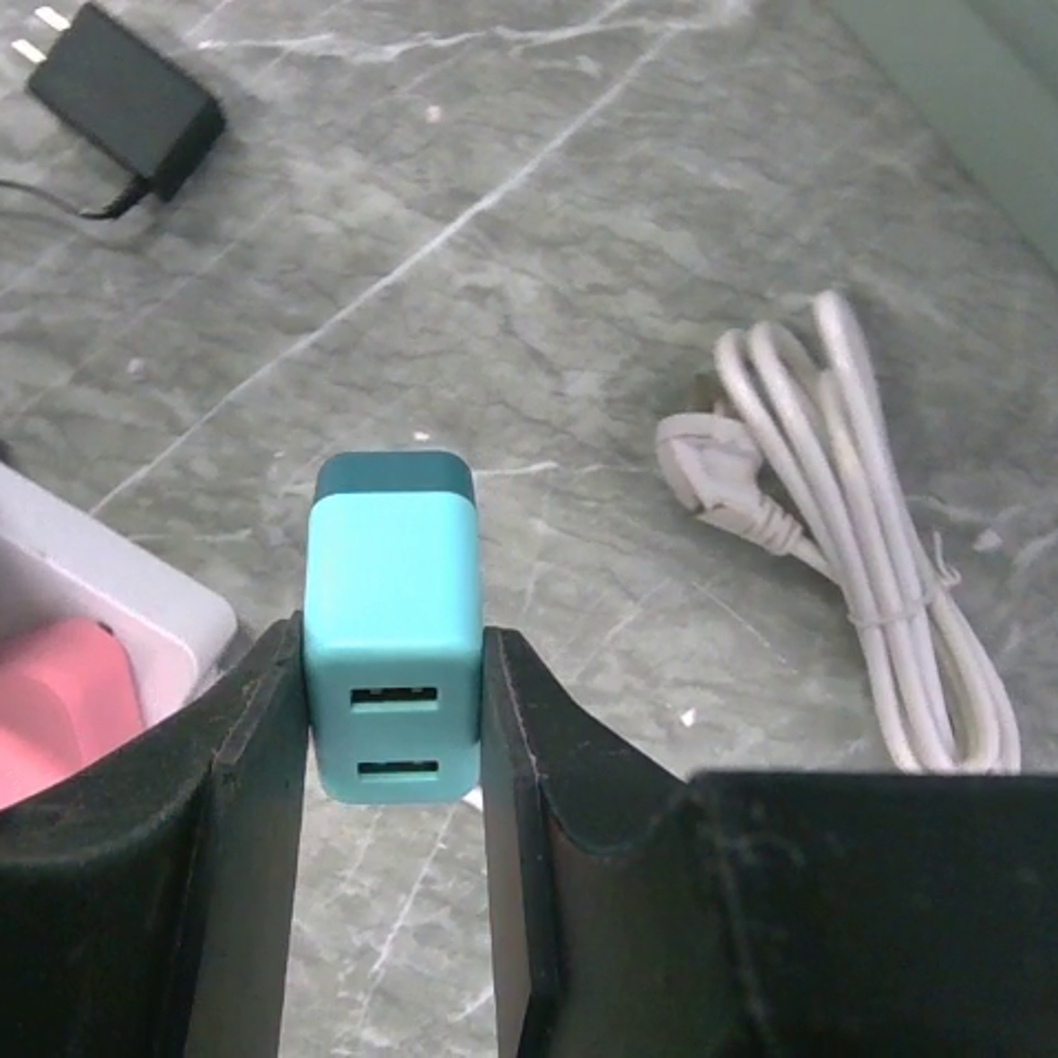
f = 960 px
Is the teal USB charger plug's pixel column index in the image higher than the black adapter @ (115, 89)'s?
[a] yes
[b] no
[a] yes

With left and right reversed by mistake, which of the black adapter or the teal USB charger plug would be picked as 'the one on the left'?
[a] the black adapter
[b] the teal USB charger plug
[b] the teal USB charger plug

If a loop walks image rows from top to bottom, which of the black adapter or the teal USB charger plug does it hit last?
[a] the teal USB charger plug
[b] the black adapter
[a] the teal USB charger plug

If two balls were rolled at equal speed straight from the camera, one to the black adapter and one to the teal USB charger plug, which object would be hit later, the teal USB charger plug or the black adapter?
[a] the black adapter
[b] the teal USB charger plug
[a] the black adapter

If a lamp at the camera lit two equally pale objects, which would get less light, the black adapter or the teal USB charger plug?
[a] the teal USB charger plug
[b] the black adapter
[b] the black adapter

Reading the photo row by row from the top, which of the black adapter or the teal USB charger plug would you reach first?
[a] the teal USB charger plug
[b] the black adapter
[b] the black adapter

